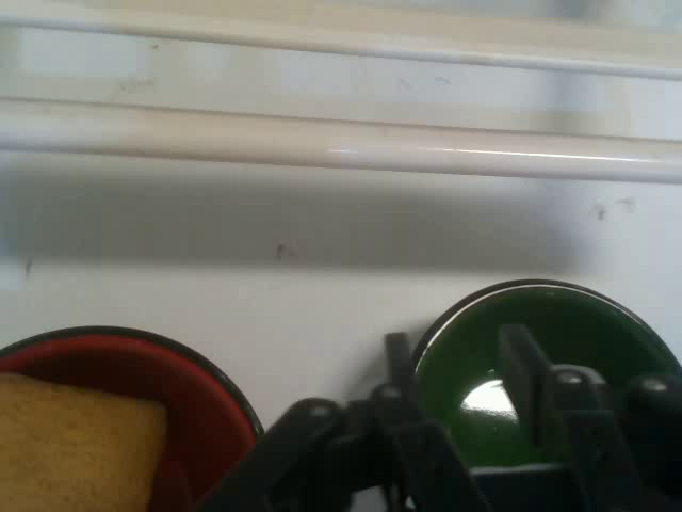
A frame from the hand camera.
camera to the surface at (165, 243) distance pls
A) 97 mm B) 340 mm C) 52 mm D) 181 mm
B)
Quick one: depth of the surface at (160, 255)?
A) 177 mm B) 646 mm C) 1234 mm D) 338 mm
D)
